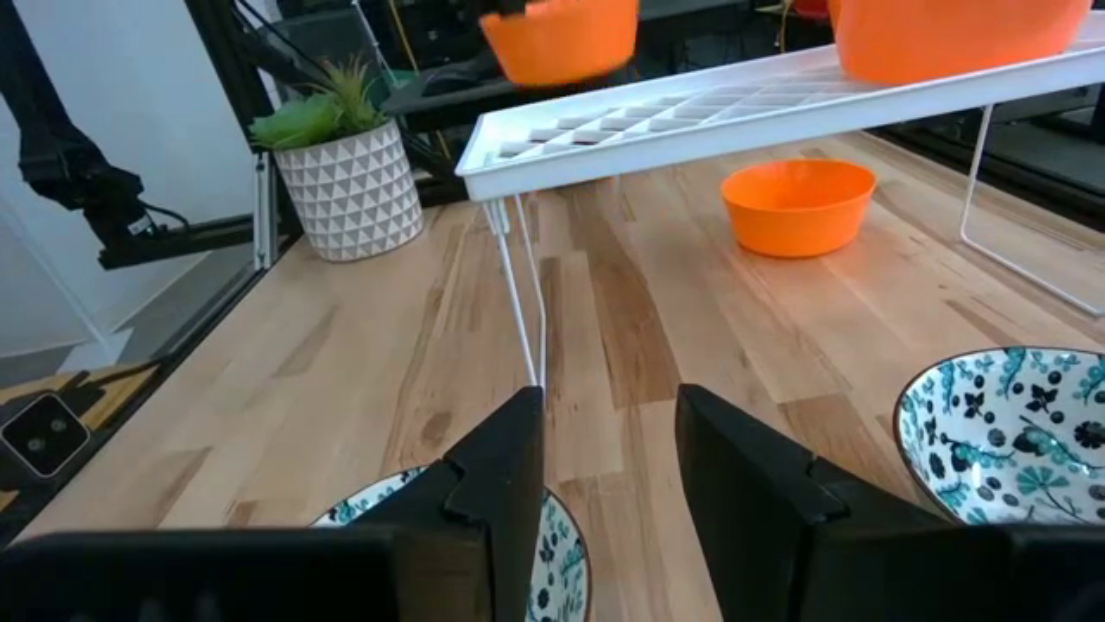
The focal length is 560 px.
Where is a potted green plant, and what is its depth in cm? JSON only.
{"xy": [328, 135], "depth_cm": 58.2}
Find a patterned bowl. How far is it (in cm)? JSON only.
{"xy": [998, 413], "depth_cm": 23.3}
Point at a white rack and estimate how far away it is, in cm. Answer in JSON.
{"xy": [753, 114], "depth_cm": 25.2}
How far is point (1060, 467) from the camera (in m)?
0.224
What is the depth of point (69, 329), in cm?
235.2
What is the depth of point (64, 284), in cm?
225.7
